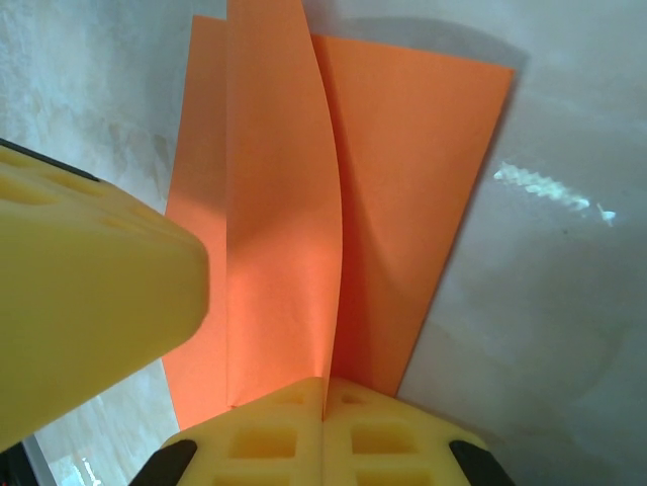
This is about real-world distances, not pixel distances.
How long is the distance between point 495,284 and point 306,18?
0.07 m

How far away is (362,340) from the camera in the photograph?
0.09 meters

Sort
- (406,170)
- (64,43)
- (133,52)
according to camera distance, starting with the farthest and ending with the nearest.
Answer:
(64,43), (133,52), (406,170)

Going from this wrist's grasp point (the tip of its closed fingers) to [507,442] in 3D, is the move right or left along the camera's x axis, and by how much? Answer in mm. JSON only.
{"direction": "right", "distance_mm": 32}

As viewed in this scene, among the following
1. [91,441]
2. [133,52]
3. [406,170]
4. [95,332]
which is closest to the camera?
[95,332]

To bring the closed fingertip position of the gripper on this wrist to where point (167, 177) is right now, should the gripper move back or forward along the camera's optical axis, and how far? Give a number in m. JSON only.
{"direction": "forward", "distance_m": 0.038}

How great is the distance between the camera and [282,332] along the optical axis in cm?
10.0

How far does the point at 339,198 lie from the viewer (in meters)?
0.09

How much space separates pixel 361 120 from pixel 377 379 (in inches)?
2.13

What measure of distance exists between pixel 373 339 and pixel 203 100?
8.0 centimetres

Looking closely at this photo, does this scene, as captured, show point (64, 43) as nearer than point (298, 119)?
No

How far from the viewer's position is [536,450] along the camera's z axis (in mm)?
66

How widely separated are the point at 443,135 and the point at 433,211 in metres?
0.01

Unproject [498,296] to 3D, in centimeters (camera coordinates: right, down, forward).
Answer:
(3.0, 0.8, 6.7)

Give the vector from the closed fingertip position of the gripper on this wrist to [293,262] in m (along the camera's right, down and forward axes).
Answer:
(-0.008, -0.032, 0.002)

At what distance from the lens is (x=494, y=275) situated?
67 mm

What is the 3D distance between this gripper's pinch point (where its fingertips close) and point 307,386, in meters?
0.01

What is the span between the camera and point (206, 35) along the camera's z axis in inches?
4.20

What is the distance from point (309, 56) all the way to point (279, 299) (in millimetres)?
56

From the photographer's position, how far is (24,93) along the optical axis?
0.719 ft

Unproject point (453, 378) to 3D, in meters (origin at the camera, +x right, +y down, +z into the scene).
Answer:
(0.024, 0.024, 0.074)

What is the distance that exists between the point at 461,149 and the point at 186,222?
0.09 meters

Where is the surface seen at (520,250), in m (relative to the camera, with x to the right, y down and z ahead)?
(0.032, 0.001, 0.064)

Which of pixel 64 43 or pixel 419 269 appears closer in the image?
pixel 419 269

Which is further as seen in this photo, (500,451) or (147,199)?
(147,199)

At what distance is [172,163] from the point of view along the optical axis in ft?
0.42

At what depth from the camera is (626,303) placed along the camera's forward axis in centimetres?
5.6
